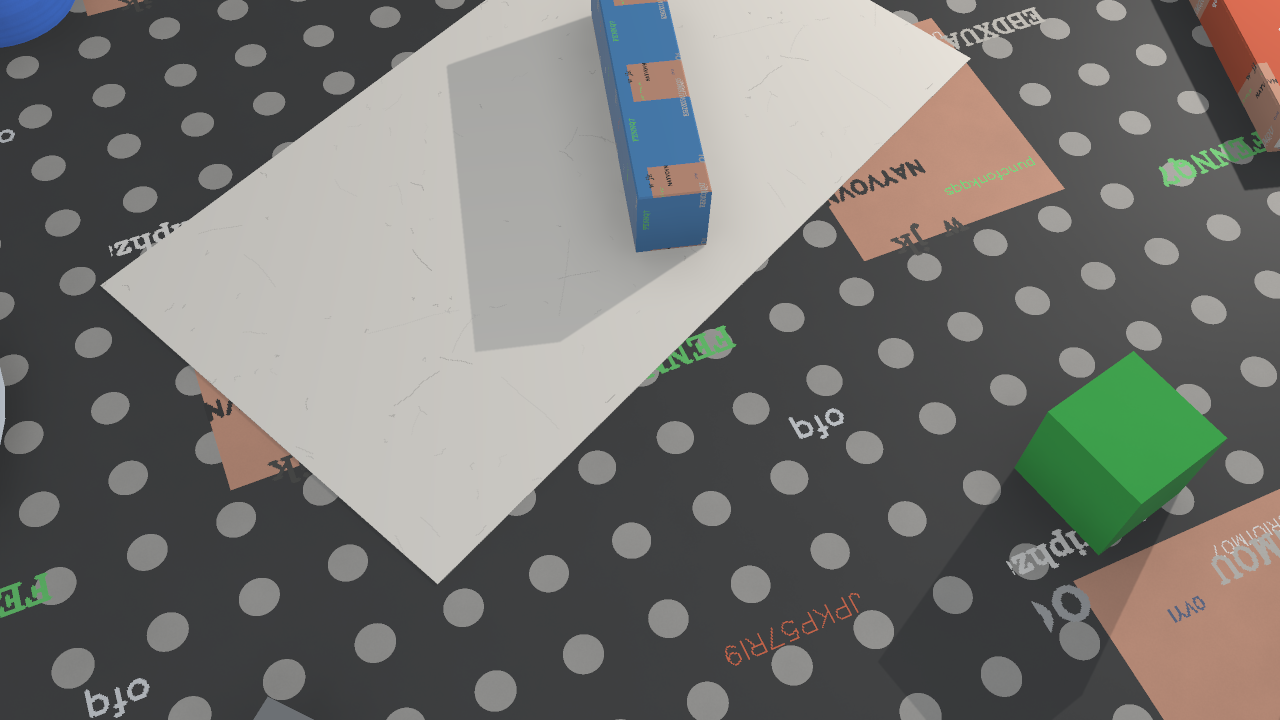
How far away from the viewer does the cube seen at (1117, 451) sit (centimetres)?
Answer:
55.5
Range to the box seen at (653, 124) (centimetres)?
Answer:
66.1
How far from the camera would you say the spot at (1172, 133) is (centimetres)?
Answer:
72.7
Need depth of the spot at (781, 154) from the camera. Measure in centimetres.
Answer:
71.2
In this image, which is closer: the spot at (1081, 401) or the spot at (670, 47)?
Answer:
spot at (1081, 401)
